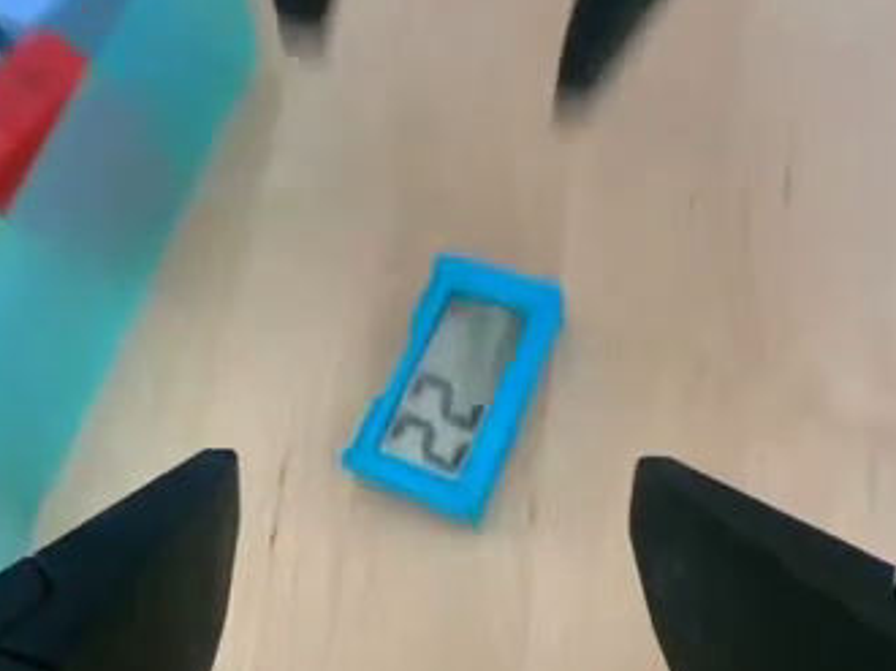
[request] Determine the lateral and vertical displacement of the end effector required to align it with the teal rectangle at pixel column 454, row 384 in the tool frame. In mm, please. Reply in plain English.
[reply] It's 16 mm right and 31 mm down in the gripper's frame.
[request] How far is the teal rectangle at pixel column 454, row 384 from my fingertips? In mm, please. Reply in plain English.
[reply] 112 mm in a straight line.
